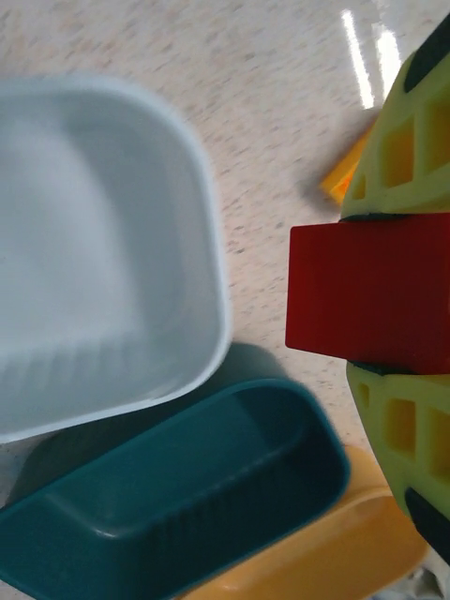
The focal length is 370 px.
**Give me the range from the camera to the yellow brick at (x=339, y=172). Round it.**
About 0.23m from the camera.

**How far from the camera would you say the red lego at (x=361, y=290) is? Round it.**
It's 0.08m away.

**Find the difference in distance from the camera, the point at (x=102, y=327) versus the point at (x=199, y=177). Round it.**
My estimate is 0.09m.

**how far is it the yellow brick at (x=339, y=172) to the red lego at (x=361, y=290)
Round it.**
~0.17m

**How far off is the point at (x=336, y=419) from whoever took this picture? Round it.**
Its depth is about 0.34m.

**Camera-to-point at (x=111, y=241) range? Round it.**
0.23m from the camera.

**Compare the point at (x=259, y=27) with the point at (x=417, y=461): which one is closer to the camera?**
The point at (x=417, y=461) is closer.

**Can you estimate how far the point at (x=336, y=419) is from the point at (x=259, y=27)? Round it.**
Looks like 0.31m.

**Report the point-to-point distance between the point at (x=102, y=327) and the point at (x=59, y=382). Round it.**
0.04m

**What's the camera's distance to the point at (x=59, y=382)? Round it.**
The point at (x=59, y=382) sits about 0.23m away.

